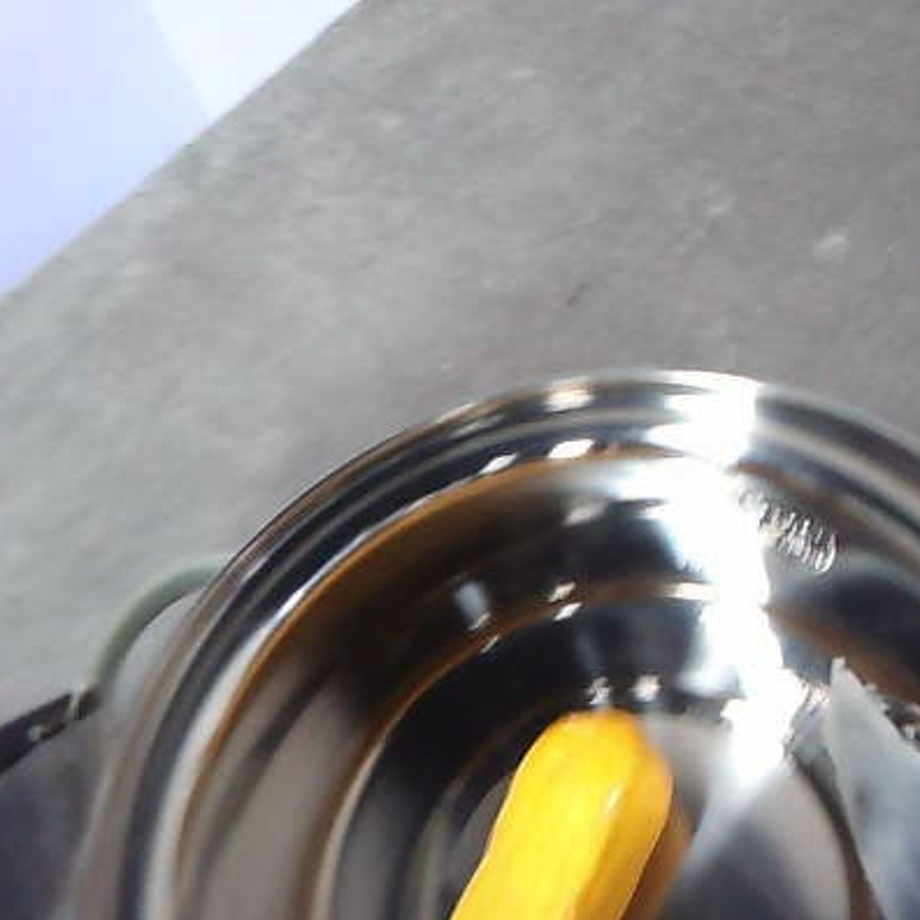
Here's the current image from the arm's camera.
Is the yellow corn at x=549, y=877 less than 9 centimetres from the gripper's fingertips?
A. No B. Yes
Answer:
A
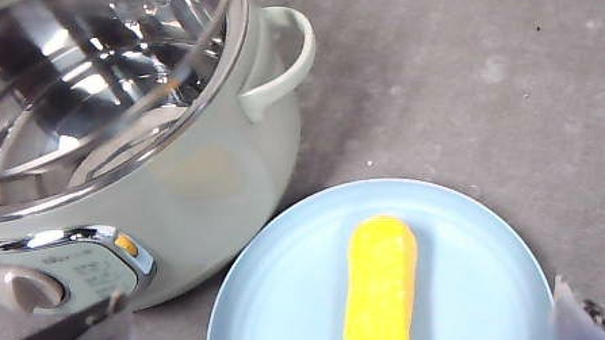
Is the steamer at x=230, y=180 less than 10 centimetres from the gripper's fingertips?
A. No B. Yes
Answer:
A
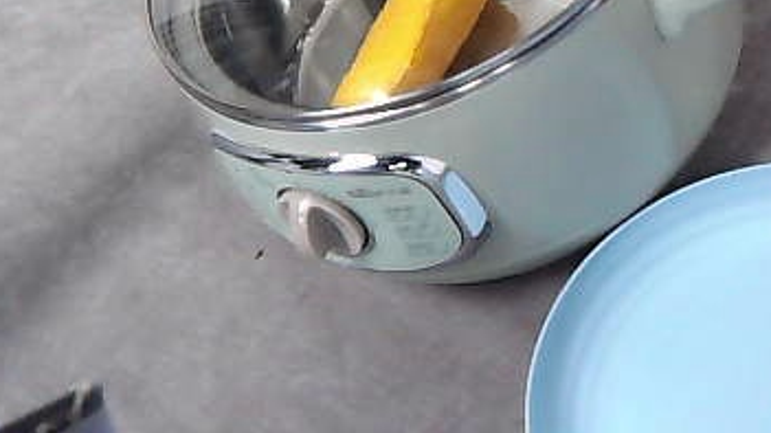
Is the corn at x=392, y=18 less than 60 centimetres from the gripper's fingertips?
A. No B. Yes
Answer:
B
